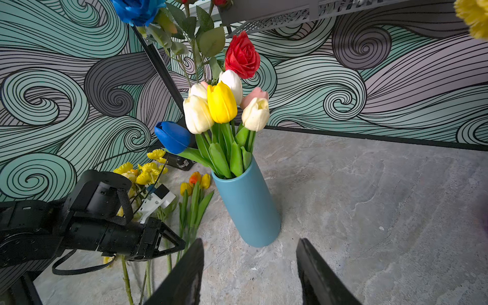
Operator: Please tell me the depth of the blue vase at 248,206 as seen from the camera. Reply in plain English.
Robot: Looks like 293 millimeters.
Operator: For this frame, decide whether the end effector is aligned with the blue vase at 248,206 to within 51 millimeters.
Robot: no
